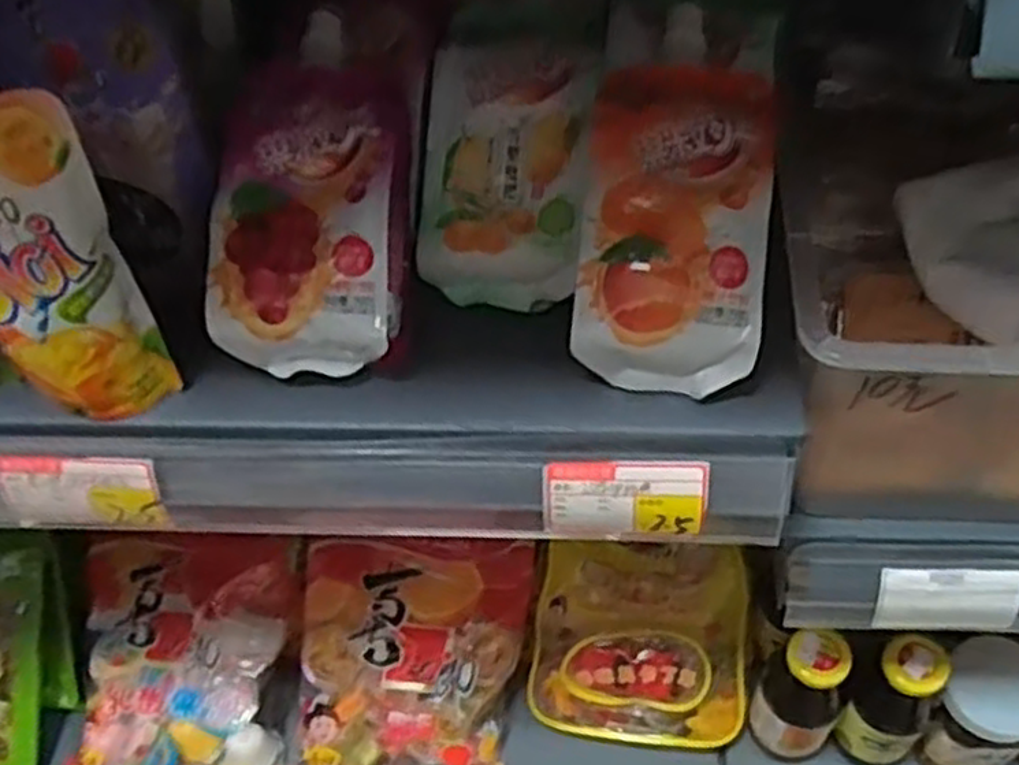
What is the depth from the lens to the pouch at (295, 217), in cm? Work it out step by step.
Edge pixels: (322, 10), (292, 377)
Actual size across the line of sight ≈ 16.8 cm
Size in the image = √((322 - 292)² + (377 - 10)²) = 368 px
Focal length ≈ 960 px
Depth = focal length · actual size / size in the image = 960 · 16.8 / 368 = 43.8 cm
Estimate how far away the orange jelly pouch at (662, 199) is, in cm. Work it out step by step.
Edge pixels: (694, 2), (659, 391)
Actual size across the line of sight ≈ 17.3 cm
Size in the image = √((694 - 659)² + (391 - 2)²) = 391 px
Depth = focal length · actual size / size in the image = 960 · 17.3 / 391 = 42.5 cm
